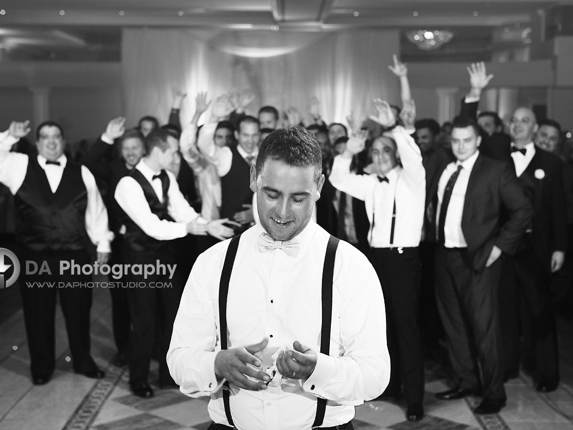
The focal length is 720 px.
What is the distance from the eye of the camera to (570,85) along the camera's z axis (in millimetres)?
9899

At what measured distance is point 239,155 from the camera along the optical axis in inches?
176

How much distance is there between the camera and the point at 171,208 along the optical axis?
4.13m

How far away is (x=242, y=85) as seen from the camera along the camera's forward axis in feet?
33.9

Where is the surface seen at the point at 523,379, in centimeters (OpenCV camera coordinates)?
(145, 101, 441)

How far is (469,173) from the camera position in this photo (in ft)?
12.6

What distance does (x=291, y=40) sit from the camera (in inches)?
407

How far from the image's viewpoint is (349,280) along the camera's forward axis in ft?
5.42

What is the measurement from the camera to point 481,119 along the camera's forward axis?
17.7ft

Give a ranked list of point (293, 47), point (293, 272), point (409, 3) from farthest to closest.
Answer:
point (293, 47) → point (409, 3) → point (293, 272)

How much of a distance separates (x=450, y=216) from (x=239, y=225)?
1.21m

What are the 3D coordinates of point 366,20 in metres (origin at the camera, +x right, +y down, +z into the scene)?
(1.09, -2.67, 9.84)

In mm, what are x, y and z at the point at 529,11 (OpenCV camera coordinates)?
(3181, -2660, 9410)

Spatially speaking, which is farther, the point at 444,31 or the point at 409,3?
the point at 444,31

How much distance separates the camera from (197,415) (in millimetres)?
3772

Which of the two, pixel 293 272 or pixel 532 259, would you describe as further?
pixel 532 259

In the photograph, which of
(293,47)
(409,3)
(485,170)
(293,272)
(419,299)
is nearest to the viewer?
(293,272)

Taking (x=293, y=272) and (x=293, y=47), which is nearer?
(x=293, y=272)

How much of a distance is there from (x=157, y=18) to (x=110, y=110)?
4.71 m

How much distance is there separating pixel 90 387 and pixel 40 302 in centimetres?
58

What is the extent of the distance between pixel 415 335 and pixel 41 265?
2.15 m

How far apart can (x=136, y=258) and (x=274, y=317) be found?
252 cm

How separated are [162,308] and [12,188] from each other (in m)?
1.12
